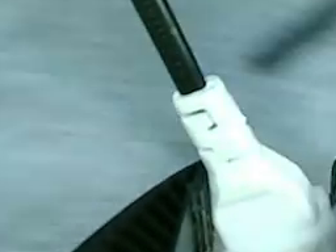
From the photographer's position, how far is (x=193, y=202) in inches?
4.56

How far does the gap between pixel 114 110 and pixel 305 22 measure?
0.04m

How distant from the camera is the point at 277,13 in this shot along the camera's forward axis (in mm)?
116

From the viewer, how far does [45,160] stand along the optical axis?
5.52 inches

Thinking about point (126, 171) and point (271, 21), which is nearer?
point (271, 21)

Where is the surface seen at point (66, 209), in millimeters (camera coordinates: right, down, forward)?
(-23, 19, 145)

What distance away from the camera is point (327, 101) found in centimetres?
12.3

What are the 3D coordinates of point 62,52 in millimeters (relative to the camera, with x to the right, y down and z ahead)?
(-22, -15, 127)

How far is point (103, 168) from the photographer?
139 mm

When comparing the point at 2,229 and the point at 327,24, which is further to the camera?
the point at 2,229

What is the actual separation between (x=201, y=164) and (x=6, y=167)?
4.7 cm

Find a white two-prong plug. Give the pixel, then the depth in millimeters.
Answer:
(253, 209), 115 millimeters

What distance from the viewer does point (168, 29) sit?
0.10m

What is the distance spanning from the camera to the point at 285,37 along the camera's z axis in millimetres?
118

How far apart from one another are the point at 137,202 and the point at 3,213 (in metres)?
0.05

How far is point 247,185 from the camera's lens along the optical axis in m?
0.11

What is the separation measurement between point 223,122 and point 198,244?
2.9cm
